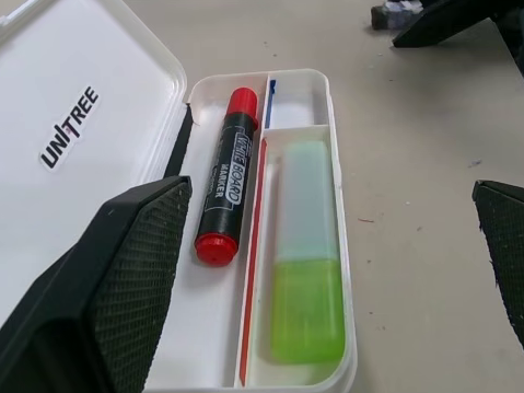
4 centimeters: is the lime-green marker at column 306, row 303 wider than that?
No.
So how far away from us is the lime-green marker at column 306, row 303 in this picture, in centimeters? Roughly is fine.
Approximately 15 centimeters.
